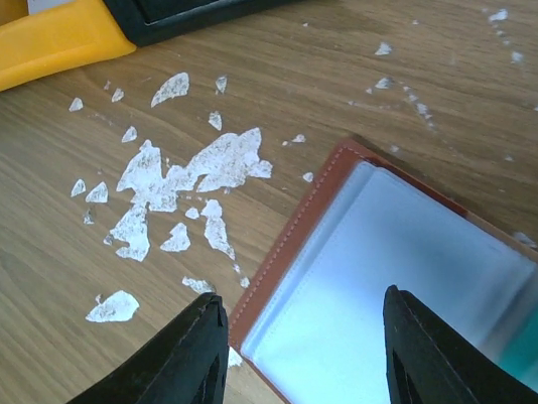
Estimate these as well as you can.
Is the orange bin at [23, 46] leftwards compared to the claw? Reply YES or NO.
YES

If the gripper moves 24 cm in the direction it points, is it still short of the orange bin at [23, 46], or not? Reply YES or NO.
NO

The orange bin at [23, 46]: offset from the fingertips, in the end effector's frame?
left 15.3 cm, up 4.2 cm, forward 15.1 cm

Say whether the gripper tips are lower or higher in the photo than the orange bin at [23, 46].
lower

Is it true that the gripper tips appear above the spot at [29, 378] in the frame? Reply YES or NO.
YES

